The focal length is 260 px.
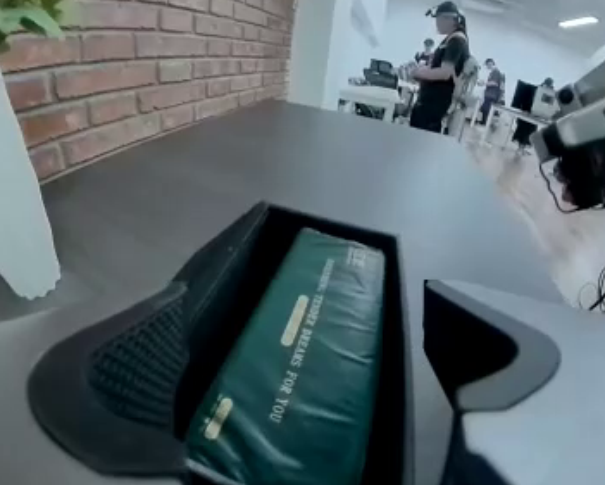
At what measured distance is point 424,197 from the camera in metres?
0.458

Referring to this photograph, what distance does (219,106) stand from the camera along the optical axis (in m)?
0.683

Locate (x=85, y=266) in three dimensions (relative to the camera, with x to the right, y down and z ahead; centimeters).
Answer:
(-22.5, 3.9, 23.5)

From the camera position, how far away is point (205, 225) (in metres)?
0.321

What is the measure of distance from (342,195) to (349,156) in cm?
18.9

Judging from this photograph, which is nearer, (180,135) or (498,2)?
(180,135)

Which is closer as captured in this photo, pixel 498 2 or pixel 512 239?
pixel 512 239

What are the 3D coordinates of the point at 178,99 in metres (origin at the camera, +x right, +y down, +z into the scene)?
(-0.303, -0.326, 0.518)

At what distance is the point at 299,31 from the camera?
2.975 feet

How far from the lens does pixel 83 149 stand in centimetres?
35.5

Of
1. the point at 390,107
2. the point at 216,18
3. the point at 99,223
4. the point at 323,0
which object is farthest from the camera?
the point at 390,107

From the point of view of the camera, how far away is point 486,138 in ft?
12.187

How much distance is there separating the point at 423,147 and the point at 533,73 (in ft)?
18.272

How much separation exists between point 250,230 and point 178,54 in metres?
0.536

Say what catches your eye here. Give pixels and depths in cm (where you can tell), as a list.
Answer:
- packet (297, 366)
- distant office (442, 64)
- container (419, 454)
- brick wall (180, 19): 40.0 cm

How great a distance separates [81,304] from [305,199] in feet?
1.031

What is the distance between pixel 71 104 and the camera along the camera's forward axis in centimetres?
29.5

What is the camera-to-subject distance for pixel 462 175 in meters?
0.574
